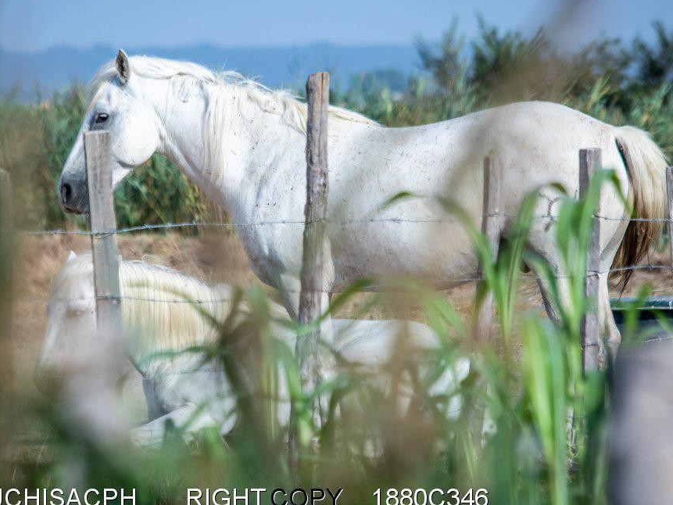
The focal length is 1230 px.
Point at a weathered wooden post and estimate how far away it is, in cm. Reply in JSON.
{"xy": [313, 245], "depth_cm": 410.8}
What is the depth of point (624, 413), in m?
2.816
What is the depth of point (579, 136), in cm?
504.3
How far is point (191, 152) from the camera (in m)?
5.456
